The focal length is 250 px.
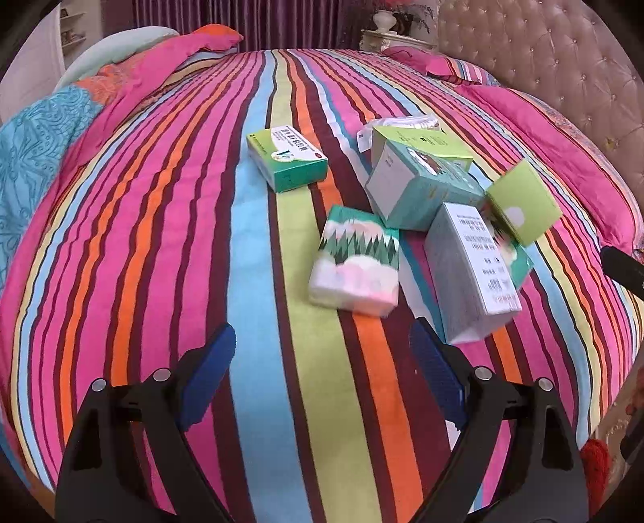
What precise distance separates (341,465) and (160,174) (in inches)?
12.18

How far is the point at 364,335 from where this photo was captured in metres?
0.141

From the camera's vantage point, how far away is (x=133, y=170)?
0.763 feet

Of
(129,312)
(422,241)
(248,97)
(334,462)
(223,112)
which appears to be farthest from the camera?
(248,97)

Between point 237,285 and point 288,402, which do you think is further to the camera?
point 237,285

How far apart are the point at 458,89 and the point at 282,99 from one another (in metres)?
0.624

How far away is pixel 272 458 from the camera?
9.7 centimetres

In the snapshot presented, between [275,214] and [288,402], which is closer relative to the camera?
[288,402]

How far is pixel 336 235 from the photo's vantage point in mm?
154

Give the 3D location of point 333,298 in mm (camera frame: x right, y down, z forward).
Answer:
(7, 21, 140)

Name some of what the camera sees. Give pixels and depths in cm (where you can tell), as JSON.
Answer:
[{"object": "tissue packet", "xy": [356, 266], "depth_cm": 14.2}, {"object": "flat green box", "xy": [288, 159], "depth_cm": 19.8}, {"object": "tufted headboard", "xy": [564, 60]}, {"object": "white box", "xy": [471, 266], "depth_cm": 11.9}, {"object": "teal box", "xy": [423, 187], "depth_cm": 13.8}, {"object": "lime box", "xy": [523, 207], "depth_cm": 13.6}]

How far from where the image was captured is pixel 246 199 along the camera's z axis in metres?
0.201

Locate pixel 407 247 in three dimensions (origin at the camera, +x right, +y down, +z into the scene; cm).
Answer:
(6.5, -1.1, 18.1)

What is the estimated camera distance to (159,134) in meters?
0.285

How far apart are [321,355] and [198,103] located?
0.474 meters

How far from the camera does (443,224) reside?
149 millimetres

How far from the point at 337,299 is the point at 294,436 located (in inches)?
3.20

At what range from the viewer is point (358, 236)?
155 millimetres
